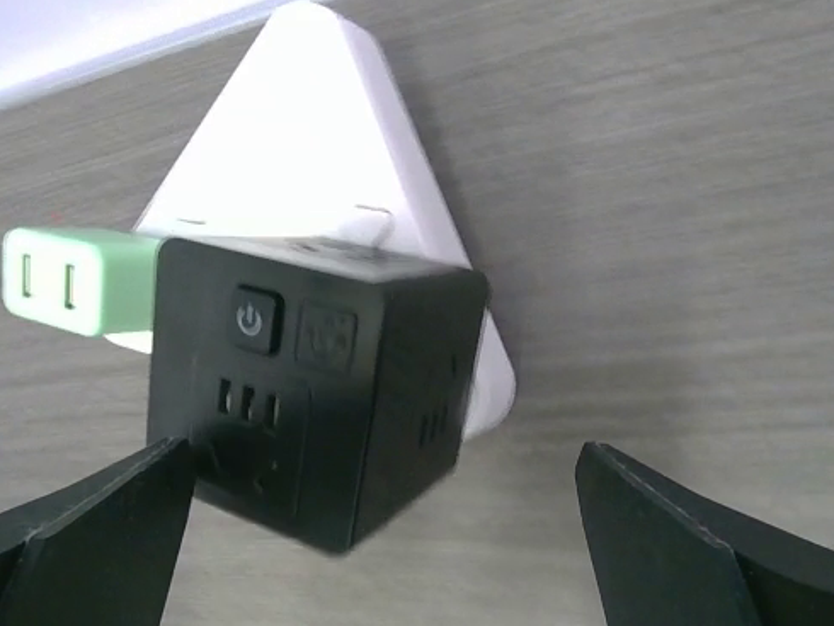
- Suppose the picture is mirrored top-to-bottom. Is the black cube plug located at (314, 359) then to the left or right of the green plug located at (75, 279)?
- right
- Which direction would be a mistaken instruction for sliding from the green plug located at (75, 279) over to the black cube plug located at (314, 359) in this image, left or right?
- left
